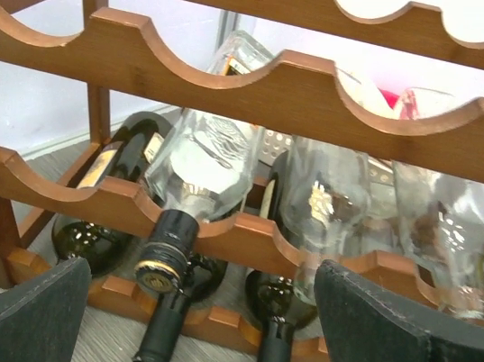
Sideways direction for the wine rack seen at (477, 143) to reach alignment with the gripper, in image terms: left.
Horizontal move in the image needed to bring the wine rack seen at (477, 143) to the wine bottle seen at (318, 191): left.
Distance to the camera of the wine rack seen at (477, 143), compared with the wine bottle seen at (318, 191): closer.
